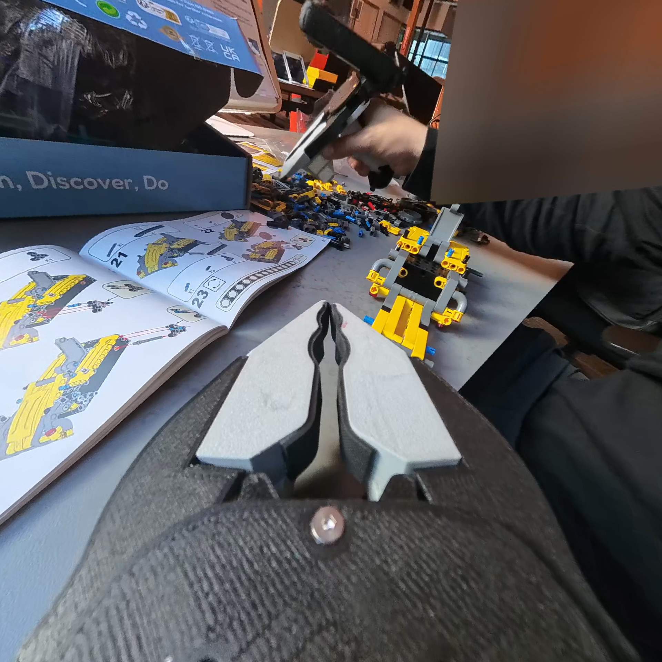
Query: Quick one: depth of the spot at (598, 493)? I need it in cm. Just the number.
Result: 19.4
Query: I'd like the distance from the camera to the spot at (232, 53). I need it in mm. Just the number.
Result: 219
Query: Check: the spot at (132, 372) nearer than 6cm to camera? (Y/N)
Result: N
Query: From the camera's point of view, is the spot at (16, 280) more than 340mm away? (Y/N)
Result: N
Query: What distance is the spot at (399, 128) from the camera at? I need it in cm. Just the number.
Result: 34.8
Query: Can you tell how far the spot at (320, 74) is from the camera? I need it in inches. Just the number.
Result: 83.9
